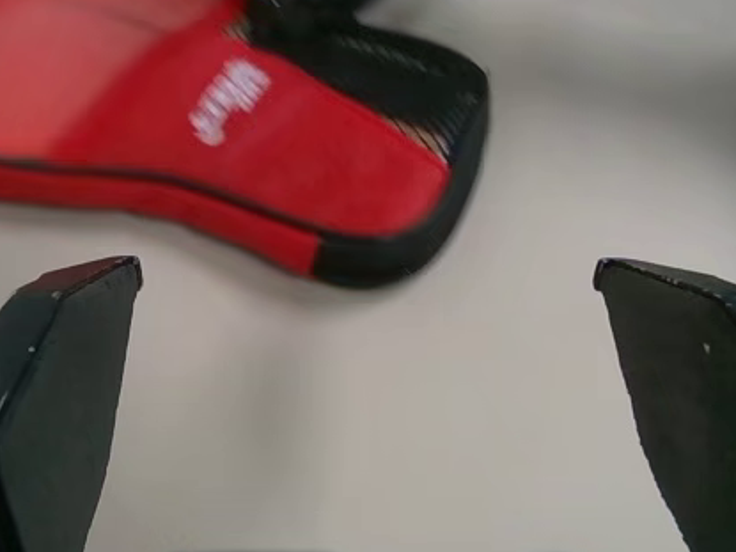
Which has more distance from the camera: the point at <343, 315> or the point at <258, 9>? the point at <258, 9>
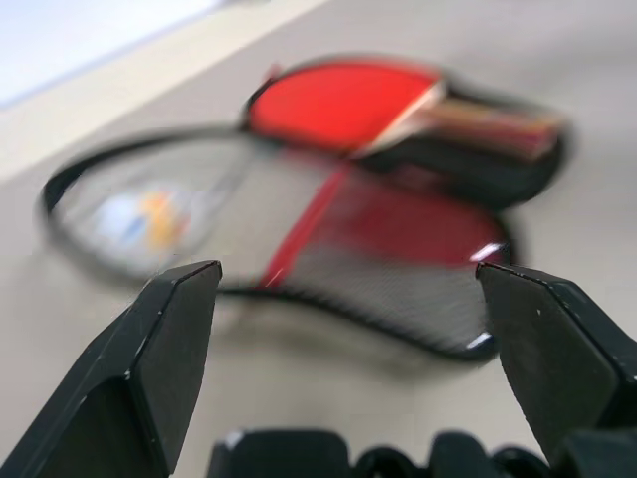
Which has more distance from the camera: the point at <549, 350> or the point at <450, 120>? the point at <450, 120>
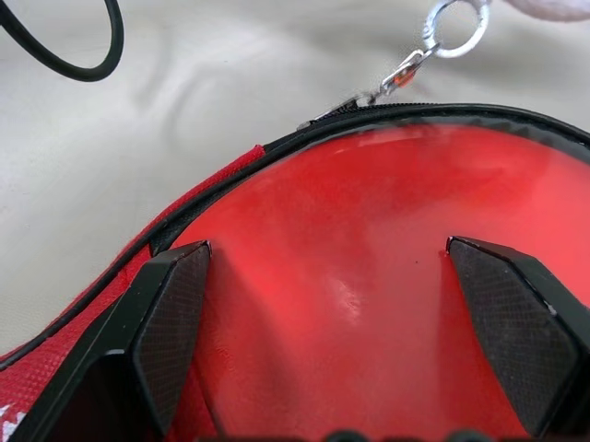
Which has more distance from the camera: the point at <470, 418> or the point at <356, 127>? the point at <356, 127>
